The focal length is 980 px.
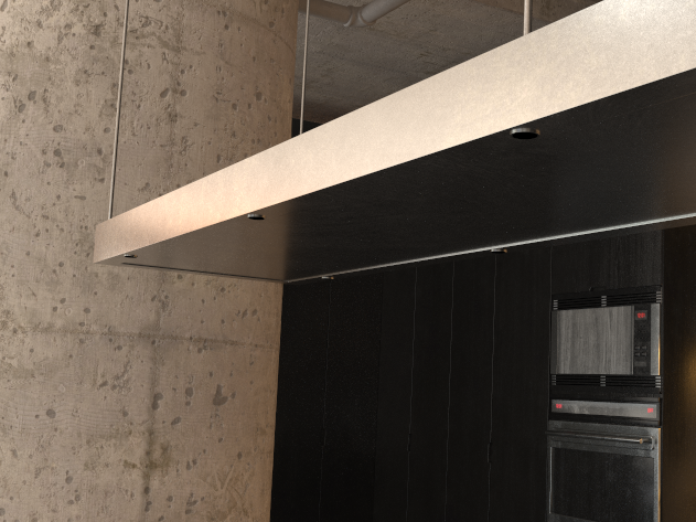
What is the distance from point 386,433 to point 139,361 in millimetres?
3381

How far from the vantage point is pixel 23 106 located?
2645 mm

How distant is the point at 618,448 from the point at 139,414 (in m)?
2.38

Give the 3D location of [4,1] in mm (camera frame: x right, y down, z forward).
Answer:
(-959, -724, 2729)

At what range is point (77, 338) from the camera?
8.34 feet

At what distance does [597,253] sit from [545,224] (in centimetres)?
302

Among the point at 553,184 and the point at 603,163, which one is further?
the point at 553,184

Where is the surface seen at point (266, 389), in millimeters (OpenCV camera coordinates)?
(-243, 382, 2914)

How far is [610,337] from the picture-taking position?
14.1 ft

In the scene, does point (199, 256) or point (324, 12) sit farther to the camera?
point (324, 12)

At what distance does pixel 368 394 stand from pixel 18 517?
353cm

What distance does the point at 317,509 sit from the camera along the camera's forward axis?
5.63 meters

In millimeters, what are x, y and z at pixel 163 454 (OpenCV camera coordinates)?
(-487, 511, 2583)

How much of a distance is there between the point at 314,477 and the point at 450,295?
1330mm

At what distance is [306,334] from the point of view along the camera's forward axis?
5.70 m

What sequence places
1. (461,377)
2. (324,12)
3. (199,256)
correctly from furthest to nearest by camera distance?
(461,377), (324,12), (199,256)

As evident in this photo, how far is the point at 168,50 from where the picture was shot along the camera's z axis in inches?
106

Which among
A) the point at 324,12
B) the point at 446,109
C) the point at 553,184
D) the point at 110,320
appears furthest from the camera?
the point at 324,12

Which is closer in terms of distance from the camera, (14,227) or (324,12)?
(14,227)

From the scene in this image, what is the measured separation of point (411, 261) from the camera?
6.55 feet

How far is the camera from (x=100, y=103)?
2630 mm

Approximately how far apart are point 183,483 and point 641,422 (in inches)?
87.7

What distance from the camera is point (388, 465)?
572cm
